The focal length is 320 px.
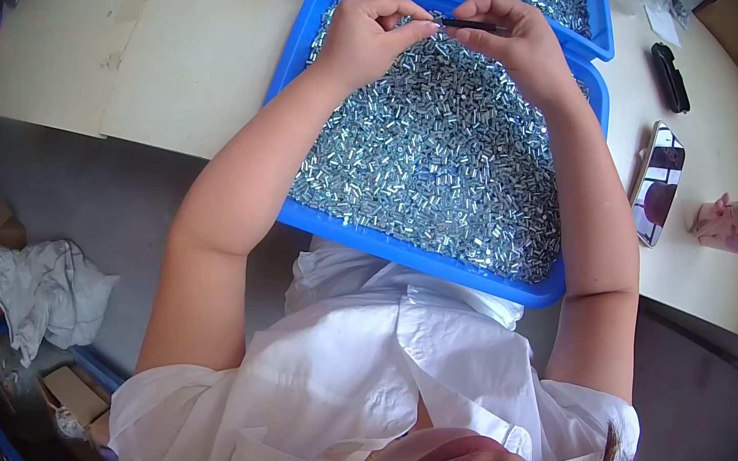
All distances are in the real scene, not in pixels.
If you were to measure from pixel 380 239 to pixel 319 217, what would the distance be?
7.0 centimetres

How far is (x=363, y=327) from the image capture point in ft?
0.874

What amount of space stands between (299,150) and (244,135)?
53 mm

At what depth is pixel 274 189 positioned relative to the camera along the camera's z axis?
0.923 feet

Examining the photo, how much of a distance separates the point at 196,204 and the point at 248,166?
0.060m

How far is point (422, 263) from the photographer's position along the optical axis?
1.078 feet

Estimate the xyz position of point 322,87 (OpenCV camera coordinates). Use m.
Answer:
(-0.036, -0.120, 0.246)

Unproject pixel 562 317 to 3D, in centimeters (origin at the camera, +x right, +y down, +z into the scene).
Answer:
(21.3, 9.3, 29.1)

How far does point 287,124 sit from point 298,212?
0.111m

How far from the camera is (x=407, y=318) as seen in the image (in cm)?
28.1

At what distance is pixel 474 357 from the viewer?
0.235 meters

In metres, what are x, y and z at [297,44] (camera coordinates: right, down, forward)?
(-0.072, -0.206, 0.303)

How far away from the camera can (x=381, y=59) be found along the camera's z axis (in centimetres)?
23.7

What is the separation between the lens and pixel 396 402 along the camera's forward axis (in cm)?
19.9

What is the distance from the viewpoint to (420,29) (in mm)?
233

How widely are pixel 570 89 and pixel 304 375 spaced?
300 mm

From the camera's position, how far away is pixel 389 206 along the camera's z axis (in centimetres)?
33.5
